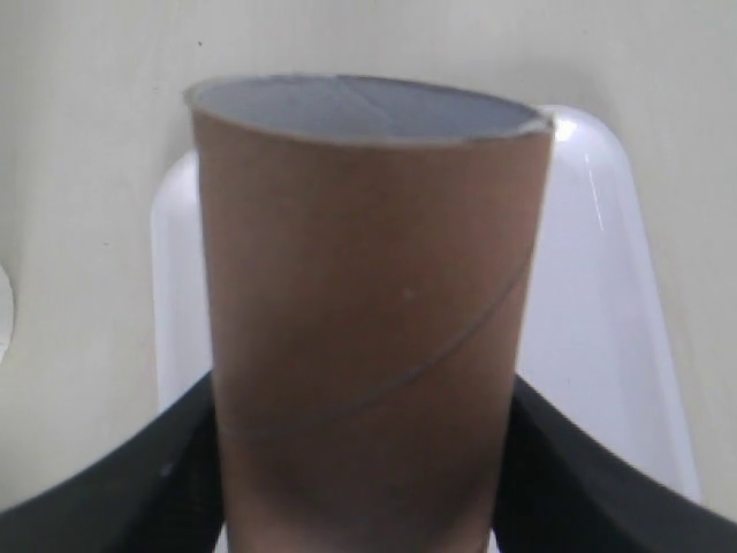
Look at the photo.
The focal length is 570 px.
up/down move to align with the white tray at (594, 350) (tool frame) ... 1.7 inches down.
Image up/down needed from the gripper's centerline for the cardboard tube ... Up.
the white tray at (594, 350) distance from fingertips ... 5.5 inches.
